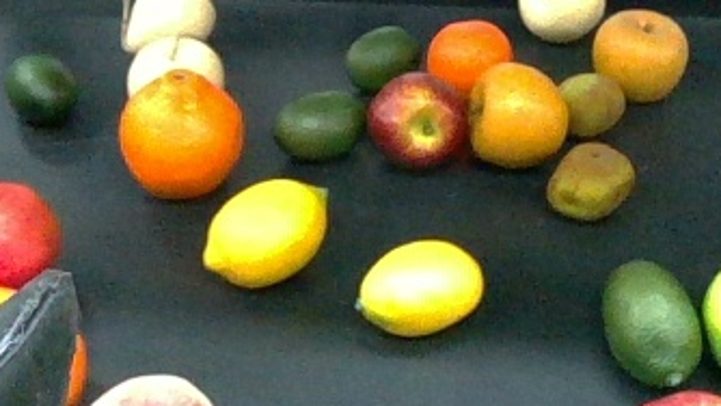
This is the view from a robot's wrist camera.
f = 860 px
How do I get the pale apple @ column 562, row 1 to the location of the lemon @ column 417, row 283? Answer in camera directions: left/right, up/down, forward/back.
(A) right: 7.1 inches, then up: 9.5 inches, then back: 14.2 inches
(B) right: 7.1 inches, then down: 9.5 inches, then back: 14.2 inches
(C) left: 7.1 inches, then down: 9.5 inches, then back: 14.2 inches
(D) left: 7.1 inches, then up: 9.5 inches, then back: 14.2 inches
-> (C) left: 7.1 inches, then down: 9.5 inches, then back: 14.2 inches
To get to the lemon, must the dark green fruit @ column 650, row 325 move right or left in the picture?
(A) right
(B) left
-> (B) left
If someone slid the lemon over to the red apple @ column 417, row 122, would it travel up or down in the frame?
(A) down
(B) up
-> (B) up
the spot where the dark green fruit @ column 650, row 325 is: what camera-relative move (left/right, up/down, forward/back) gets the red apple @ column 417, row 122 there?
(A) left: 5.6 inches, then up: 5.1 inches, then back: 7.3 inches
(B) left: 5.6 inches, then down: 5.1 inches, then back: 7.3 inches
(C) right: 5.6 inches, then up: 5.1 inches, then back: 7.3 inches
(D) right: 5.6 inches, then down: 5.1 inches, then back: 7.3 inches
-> (D) right: 5.6 inches, then down: 5.1 inches, then back: 7.3 inches
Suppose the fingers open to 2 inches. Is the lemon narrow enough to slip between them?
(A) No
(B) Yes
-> (A) No
